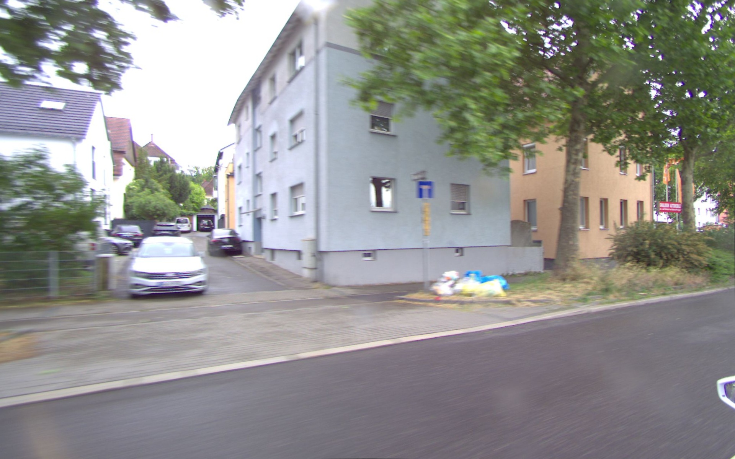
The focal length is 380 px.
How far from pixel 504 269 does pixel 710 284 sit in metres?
6.89

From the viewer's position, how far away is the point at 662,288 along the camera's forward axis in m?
9.98

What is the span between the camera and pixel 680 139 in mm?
14093

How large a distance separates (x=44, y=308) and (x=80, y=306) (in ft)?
1.96

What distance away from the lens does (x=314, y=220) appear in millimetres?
12622

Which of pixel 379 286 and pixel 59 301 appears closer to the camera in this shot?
pixel 59 301

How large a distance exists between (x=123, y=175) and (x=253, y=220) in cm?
2468

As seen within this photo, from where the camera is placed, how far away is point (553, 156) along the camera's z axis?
19.1 metres

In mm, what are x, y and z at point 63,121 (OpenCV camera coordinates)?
(-18515, -6408, 22761)

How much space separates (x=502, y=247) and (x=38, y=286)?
15.7 metres

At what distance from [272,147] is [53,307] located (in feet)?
36.5

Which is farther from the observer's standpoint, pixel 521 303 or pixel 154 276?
pixel 154 276

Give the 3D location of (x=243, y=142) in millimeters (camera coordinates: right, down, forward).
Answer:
(-7420, -5050, 21989)

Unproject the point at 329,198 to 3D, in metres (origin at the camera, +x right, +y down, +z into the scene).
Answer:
(-1.32, -1.03, 12.10)

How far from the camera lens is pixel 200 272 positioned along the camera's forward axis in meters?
10.2

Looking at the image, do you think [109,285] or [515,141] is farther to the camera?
[109,285]

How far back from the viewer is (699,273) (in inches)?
470

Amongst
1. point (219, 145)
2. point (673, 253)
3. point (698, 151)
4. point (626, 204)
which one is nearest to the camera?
point (673, 253)

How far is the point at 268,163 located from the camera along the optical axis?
17431 millimetres

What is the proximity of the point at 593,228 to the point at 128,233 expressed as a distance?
92.4 feet

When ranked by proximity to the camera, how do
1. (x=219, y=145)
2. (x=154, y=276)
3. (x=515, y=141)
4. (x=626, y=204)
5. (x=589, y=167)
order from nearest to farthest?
(x=515, y=141), (x=154, y=276), (x=589, y=167), (x=626, y=204), (x=219, y=145)

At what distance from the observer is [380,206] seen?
526 inches

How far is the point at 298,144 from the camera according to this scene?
1422 centimetres
